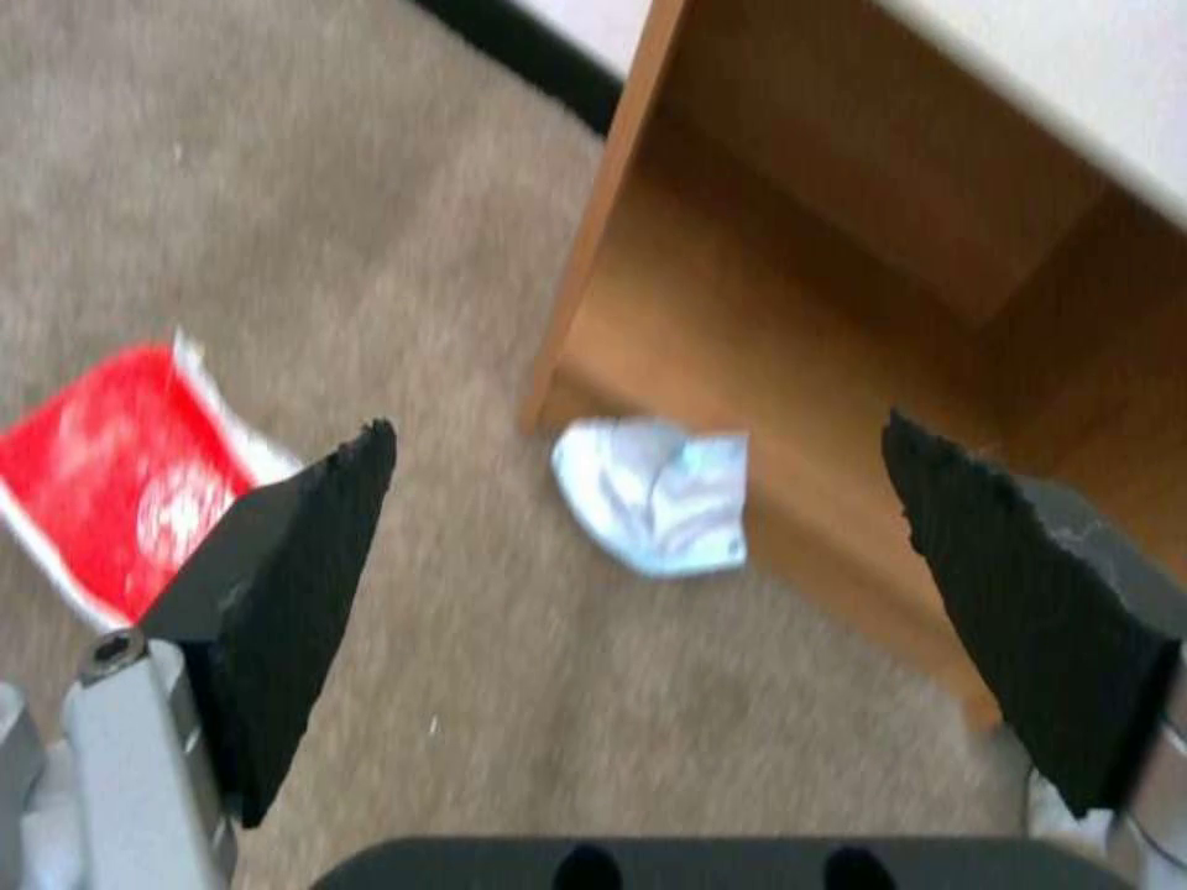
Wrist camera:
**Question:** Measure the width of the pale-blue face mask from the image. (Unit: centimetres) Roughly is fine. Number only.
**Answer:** 12

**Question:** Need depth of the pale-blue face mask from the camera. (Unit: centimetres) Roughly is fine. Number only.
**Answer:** 41

